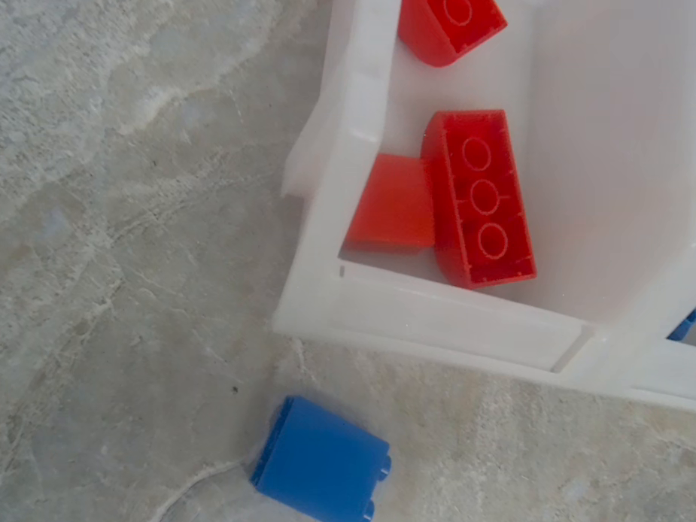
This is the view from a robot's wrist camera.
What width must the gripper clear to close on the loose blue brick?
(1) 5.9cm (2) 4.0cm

2

